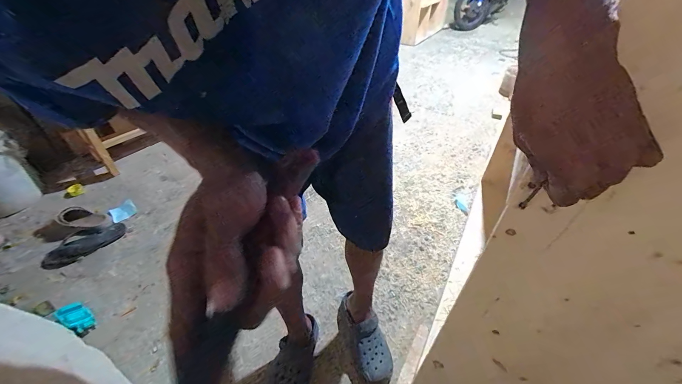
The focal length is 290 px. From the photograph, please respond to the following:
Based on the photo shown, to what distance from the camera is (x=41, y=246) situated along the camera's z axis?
3.861ft

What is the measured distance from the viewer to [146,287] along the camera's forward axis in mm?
1077

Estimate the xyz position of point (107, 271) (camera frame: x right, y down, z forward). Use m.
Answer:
(-0.871, 0.297, 1.092)

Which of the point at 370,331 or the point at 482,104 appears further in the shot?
the point at 482,104

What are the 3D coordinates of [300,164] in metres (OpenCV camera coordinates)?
(-0.037, -0.025, 0.266)

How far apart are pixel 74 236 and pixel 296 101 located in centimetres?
147.7

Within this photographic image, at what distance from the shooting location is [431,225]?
1.31m

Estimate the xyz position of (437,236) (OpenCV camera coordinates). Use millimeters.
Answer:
(414, 190, 1255)

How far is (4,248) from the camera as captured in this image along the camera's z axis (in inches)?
45.40

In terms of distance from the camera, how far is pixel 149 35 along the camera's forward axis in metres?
0.18

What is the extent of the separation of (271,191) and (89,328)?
1138 millimetres

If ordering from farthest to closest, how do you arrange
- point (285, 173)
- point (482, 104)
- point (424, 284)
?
point (482, 104) → point (424, 284) → point (285, 173)

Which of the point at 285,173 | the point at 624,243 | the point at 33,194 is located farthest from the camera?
the point at 33,194

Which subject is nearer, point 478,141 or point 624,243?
point 624,243

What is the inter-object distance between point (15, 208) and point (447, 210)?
1.90 metres

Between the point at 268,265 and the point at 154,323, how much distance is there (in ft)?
3.51

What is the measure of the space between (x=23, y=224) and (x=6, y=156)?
30.8 centimetres

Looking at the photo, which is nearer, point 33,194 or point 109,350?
point 109,350

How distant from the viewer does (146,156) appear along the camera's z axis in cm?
156.1

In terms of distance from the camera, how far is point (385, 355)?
2.853 ft

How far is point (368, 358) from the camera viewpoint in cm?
85.1

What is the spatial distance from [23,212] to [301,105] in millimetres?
1674

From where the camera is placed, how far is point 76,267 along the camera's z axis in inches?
43.62
